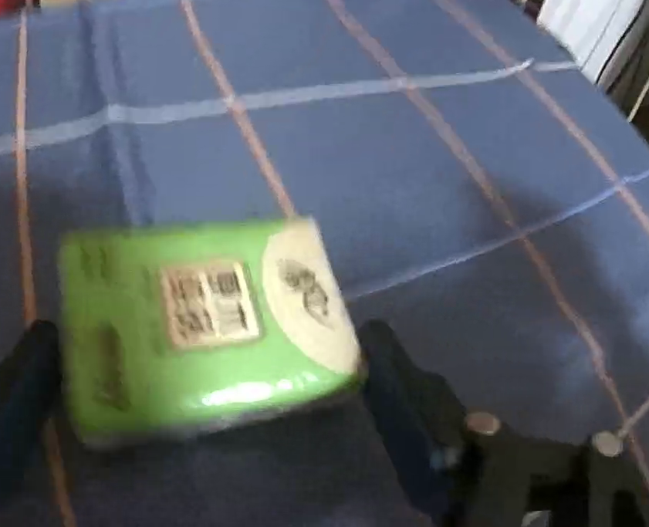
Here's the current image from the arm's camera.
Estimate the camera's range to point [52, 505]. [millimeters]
93 mm
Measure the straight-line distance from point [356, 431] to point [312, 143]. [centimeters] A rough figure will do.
11 cm
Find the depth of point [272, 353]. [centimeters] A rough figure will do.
10 cm
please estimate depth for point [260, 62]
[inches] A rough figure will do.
8 in
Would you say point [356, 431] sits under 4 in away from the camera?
no
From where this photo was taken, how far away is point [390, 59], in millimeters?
229 mm
